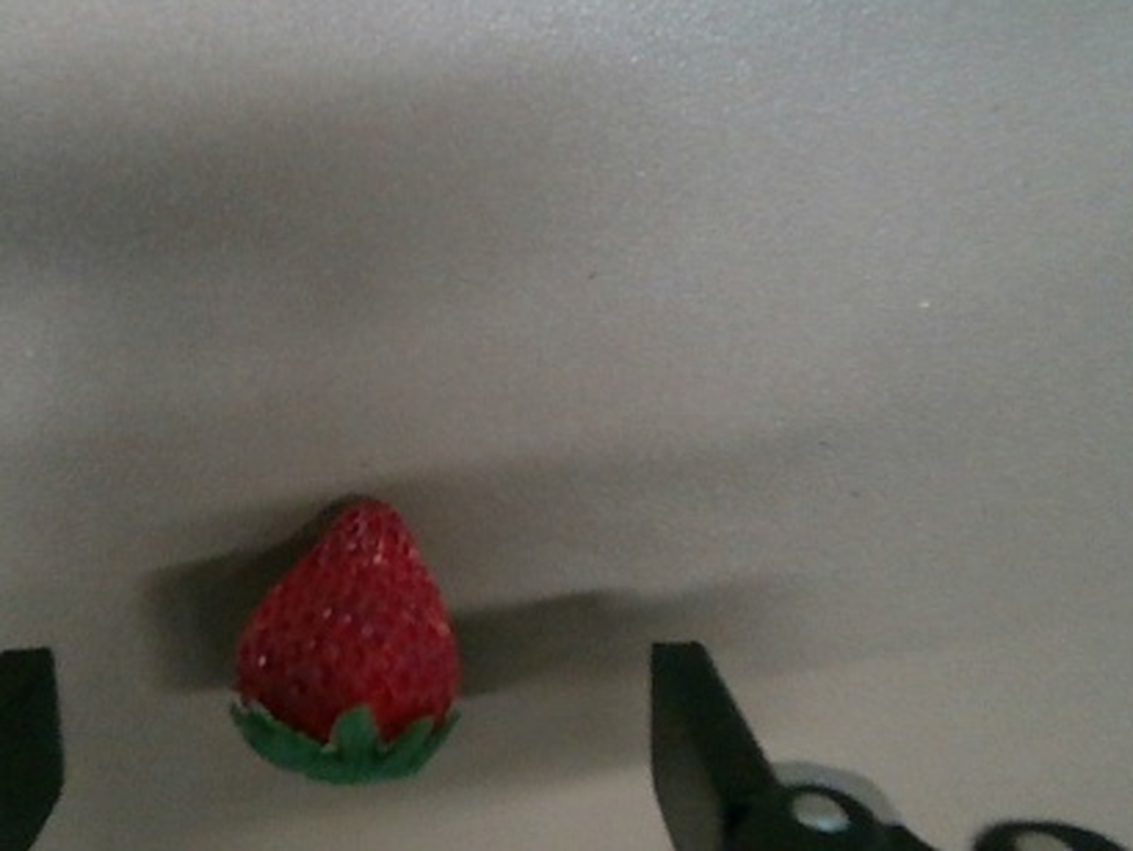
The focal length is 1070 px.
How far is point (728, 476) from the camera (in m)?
0.157
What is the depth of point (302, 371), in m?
0.153
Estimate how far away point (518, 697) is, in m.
0.165
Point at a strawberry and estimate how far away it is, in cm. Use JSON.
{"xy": [349, 645], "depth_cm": 13.7}
